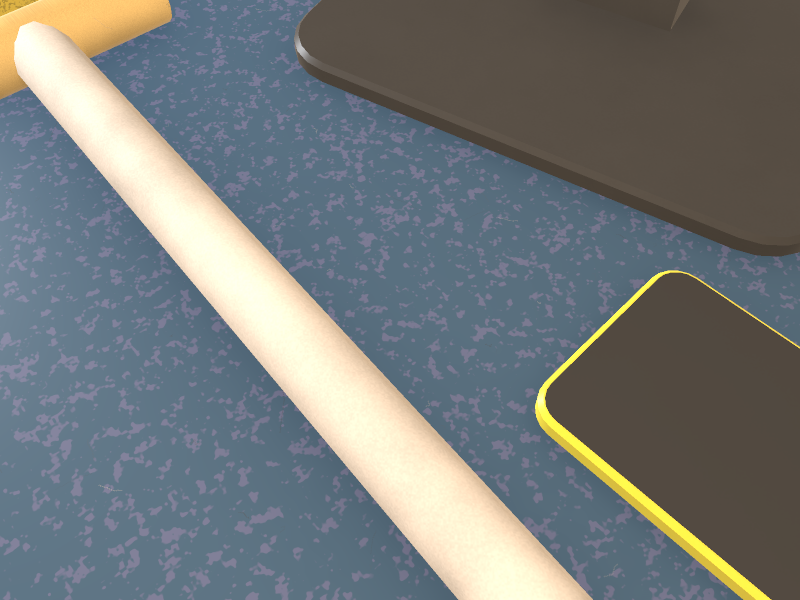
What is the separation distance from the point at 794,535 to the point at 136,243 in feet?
0.731

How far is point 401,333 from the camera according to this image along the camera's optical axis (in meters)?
0.252

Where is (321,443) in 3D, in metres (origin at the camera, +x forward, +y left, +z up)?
(0.230, 0.023, -0.042)

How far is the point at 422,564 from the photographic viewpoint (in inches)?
8.29

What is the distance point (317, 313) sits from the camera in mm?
229

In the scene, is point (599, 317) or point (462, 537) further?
point (599, 317)

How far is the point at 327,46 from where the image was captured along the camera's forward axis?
0.317 meters

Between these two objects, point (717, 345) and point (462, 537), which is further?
point (717, 345)

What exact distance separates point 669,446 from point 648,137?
122mm

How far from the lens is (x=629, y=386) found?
231 millimetres

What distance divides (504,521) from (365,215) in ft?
0.417

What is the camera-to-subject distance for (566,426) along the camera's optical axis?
0.224m

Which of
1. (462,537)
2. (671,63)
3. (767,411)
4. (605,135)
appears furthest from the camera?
(671,63)

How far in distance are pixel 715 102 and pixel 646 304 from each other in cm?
10.1

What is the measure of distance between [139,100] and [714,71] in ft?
0.750

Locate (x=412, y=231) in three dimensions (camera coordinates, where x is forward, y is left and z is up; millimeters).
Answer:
(276, -4, 24)

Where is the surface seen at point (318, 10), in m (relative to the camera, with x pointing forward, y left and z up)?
(0.330, 0.034, 0.122)

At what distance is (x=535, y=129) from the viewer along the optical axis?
0.951ft

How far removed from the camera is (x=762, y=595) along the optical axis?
0.650ft

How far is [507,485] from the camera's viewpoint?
0.223 metres

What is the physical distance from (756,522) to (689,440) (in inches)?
1.06

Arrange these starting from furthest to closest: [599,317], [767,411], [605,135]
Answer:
[605,135] → [599,317] → [767,411]
